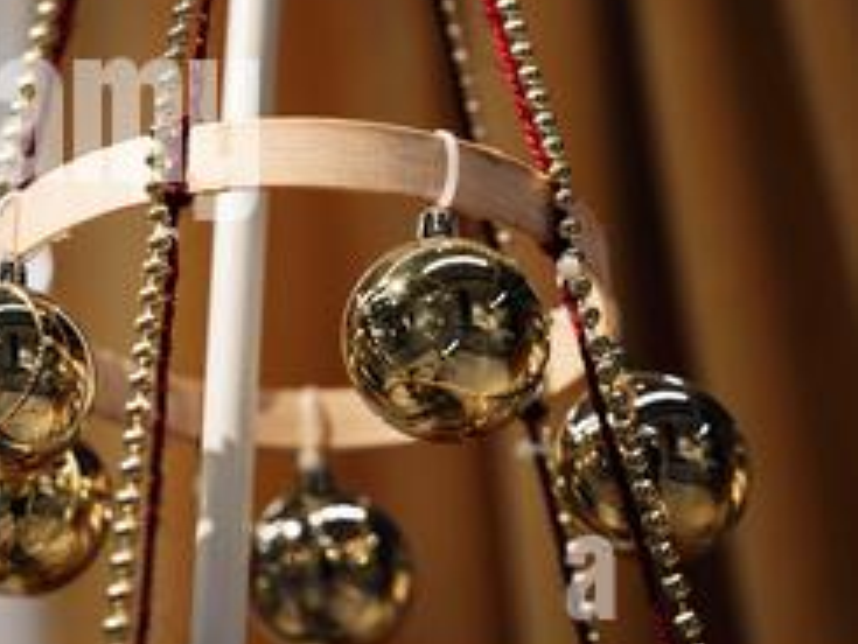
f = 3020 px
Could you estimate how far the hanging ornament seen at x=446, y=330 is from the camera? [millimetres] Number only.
860
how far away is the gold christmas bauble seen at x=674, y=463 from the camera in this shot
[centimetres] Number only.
94.3
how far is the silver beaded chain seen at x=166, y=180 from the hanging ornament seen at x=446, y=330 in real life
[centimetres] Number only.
9.2
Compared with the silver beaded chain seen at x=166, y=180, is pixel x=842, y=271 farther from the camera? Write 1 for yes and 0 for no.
1
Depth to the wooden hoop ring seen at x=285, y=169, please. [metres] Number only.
0.871
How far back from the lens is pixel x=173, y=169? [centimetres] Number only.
87.9
